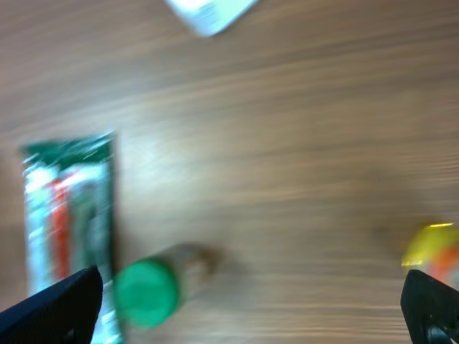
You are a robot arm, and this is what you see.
Input: If the arm was aimed at the package at (67, 165) but stopped at the green lid at (146, 291), on which side of its target did it miss, right or left?
Output: Right
Input: Which of the package at (67, 165) or the green lid at (146, 291) does not have the other one to its left, from the camera's view?
Output: The package
Input: Ranking the objects by how close they appear to the image's bottom edge, closest first, does the package at (67, 165) rank above the green lid at (146, 291)?
Output: No
Input: Sorting the package at (67, 165) and the green lid at (146, 291) by pixel row counted from the top, largest first, which ends up first in the list: the package at (67, 165) or the green lid at (146, 291)?
Output: The green lid
